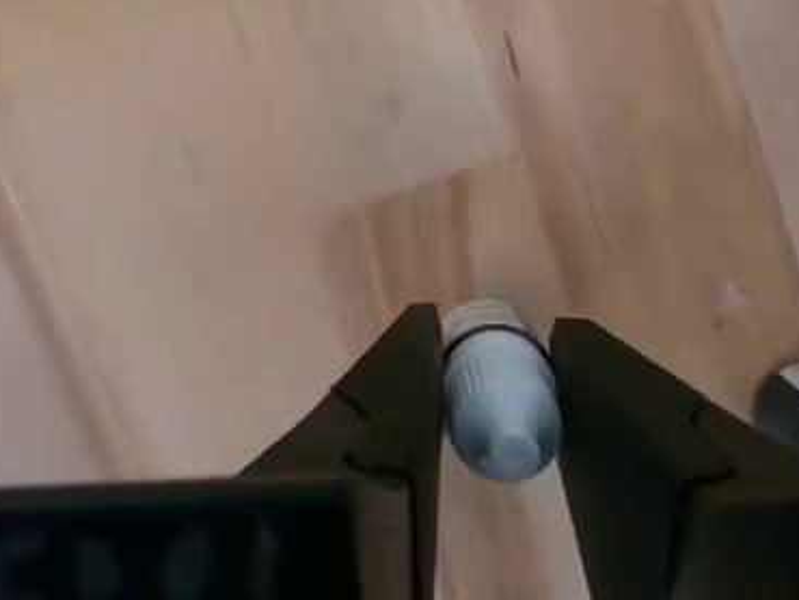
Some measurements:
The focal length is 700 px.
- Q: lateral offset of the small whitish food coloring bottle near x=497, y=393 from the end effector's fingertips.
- 0.003 metres to the left.
